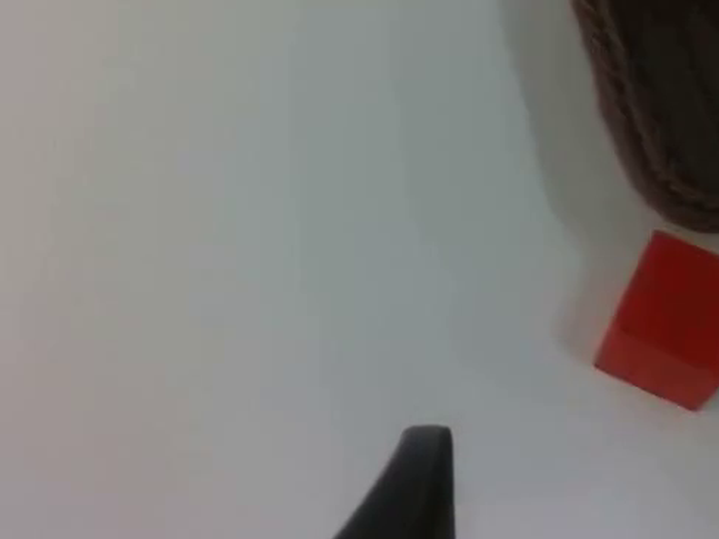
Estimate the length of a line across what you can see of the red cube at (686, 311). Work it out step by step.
True size ≈ 6.4 cm
Opposite edges: (651, 392), (712, 254)
Apparent size = √((712 − 651)² + (392 − 254)²) = 151 px
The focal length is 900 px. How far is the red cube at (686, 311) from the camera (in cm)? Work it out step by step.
Distance from the camera = focal length × true size ÷ apparent size = 900 × 6.4 ÷ 151 = 38.1 cm
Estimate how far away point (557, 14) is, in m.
0.481
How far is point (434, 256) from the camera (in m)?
0.413
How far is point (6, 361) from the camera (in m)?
0.380
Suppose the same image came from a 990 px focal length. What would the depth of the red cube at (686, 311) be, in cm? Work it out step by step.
Distance from the camera = focal length × true size ÷ apparent size = 990 × 6.4 ÷ 151 = 42.0 cm
